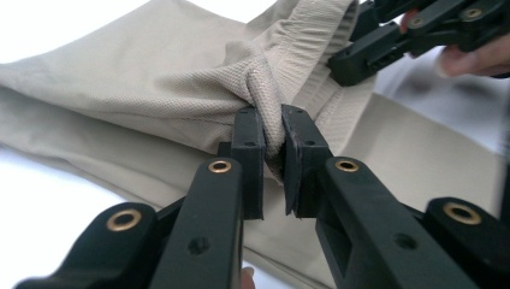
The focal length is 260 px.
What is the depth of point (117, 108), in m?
0.130
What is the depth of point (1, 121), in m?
0.168
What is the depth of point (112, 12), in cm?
25.9
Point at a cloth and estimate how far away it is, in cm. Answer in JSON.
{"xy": [120, 104], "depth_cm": 12.6}
